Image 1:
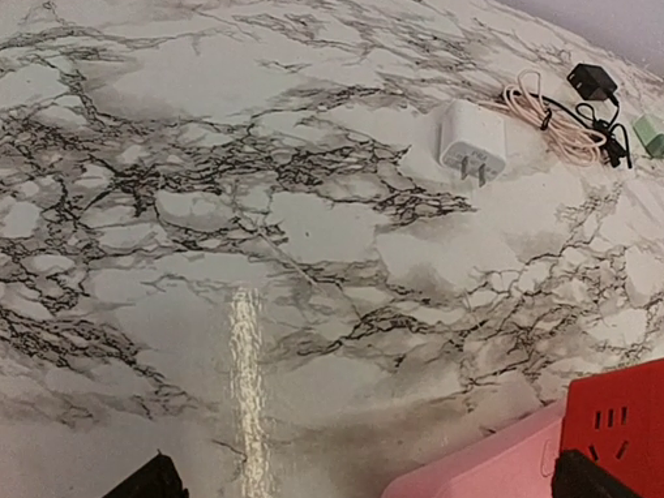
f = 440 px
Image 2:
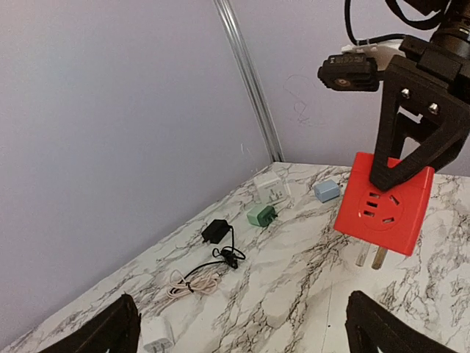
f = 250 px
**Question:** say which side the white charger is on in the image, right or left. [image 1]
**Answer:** right

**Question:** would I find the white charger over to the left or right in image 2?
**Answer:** left

